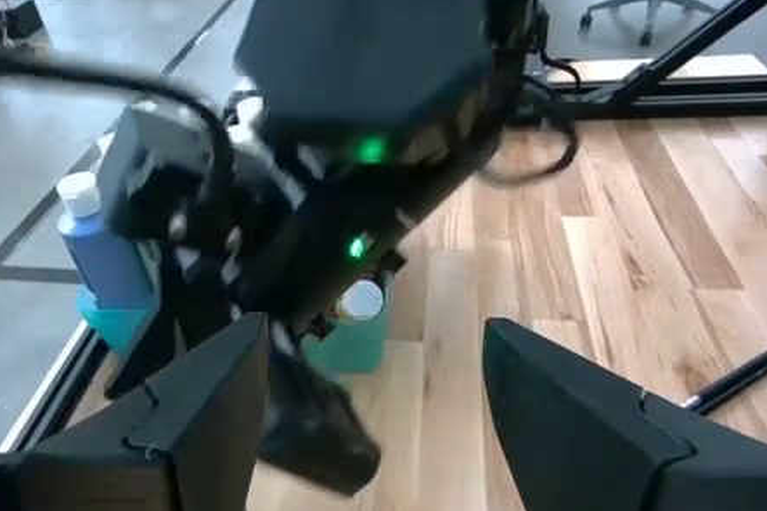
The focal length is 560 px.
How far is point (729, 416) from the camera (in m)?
0.383
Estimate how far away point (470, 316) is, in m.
0.481
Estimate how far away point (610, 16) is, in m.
3.041
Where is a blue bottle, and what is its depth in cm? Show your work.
Location: (108, 258)
Opposite edges: (63, 180), (136, 308)
Apparent size = √((136 - 63)² + (308 - 180)²) = 147 px
Actual size ≈ 11.2 cm
Depth = focal length × actual size / apparent size = 560 × 11.2 / 147 = 42.7 cm
